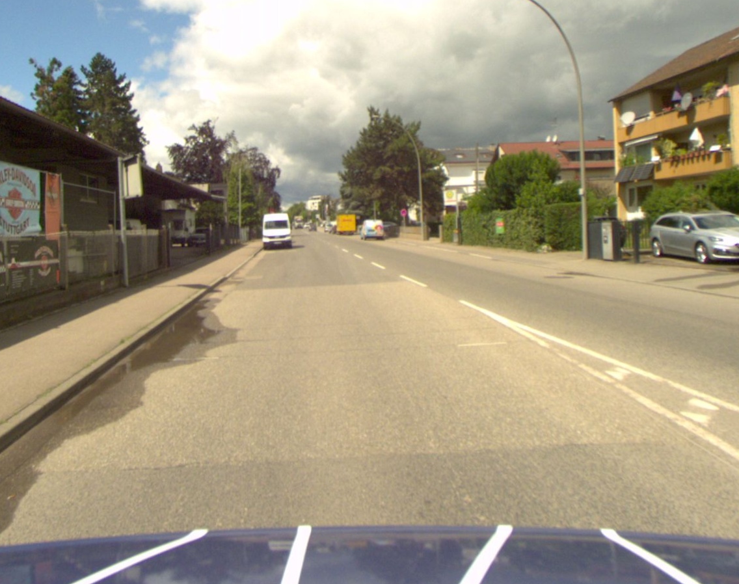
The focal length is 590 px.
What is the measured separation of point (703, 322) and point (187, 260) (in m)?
22.6

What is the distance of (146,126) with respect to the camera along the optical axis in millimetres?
67102

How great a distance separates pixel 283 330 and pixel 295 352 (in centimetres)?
195

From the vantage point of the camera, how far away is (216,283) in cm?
1700

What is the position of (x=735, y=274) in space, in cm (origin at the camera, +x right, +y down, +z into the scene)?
(869, -50, 1544)

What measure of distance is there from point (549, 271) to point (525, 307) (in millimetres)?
8437

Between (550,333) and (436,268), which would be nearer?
(550,333)

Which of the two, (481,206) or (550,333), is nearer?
(550,333)

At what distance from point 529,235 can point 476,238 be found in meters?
7.57

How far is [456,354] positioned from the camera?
7597 mm

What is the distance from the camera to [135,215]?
129ft

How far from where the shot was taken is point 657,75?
38.6 meters

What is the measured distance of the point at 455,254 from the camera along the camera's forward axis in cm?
2904

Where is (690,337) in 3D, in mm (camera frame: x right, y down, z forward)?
(4248, 569, 8645)

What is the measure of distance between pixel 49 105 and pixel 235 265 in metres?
49.3

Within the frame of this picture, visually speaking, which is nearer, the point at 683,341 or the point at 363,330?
the point at 683,341

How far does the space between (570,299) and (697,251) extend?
26.5 feet

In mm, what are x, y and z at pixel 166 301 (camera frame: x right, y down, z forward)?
(-4596, 208, 12822)

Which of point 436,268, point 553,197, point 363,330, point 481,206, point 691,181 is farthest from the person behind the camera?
point 691,181

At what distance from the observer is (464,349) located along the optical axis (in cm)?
776

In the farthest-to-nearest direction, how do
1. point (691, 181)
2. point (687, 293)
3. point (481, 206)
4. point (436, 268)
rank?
point (691, 181), point (481, 206), point (436, 268), point (687, 293)

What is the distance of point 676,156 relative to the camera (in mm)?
34868

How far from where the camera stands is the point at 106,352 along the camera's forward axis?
7710mm
